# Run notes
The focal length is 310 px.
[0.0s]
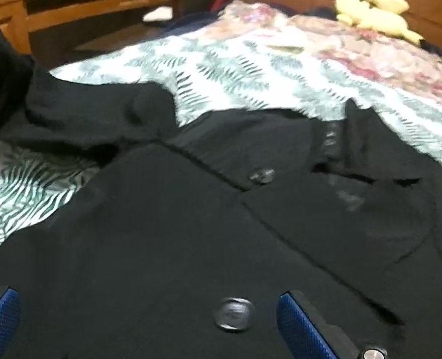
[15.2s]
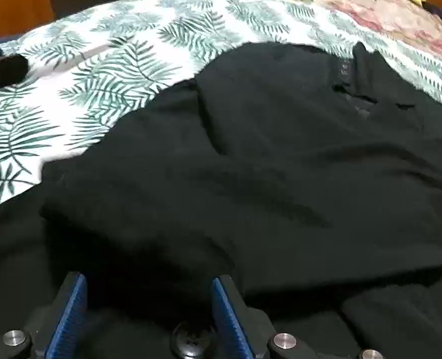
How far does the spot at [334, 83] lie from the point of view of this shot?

approximately 39.9 centimeters

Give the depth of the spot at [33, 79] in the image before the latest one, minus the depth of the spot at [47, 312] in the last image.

20.2 centimeters

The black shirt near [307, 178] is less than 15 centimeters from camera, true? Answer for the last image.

no

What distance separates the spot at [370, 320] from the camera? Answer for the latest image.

approximately 15.8 centimeters

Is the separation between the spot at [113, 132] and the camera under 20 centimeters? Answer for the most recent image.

no

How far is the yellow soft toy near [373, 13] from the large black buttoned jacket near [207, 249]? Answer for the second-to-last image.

approximately 156.7 centimeters

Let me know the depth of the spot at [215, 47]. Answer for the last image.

approximately 47.1 centimeters

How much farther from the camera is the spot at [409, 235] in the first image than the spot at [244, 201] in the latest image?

5.3 centimeters

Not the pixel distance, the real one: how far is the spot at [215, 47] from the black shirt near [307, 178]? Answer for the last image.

approximately 33.6 centimeters

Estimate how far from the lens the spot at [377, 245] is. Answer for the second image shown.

approximately 18.5 centimeters

